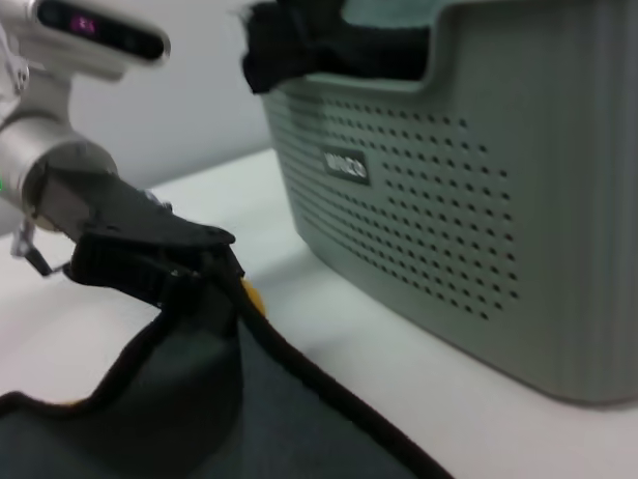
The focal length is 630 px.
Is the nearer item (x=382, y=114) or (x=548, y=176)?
(x=548, y=176)

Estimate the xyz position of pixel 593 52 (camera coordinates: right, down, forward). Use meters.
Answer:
(0.108, -0.073, 0.247)

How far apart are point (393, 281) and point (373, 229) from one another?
0.130 ft

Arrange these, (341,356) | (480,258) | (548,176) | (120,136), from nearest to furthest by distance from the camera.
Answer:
(548,176)
(480,258)
(341,356)
(120,136)

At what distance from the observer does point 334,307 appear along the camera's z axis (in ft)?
1.593

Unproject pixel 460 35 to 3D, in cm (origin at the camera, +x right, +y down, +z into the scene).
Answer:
(6.4, -9.2, 28.4)

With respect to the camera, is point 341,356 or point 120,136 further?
point 120,136

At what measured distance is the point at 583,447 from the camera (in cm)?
32.6

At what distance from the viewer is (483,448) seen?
33.5cm

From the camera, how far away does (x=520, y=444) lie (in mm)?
334

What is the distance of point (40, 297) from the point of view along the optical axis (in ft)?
1.972

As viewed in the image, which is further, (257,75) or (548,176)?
(257,75)

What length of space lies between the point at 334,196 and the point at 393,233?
68 millimetres

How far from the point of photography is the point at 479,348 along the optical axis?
385mm

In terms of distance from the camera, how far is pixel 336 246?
49.0 centimetres

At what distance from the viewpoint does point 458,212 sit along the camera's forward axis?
1.118ft

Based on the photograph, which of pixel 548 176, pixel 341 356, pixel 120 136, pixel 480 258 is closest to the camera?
pixel 548 176

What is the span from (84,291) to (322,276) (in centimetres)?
23.3

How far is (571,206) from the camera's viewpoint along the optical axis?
11.20 inches

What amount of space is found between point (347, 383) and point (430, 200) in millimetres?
131

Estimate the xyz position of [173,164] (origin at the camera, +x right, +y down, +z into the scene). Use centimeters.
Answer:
(-19.9, -10.3, 86.1)

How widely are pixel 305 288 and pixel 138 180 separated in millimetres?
414

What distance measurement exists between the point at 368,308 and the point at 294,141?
13.8cm
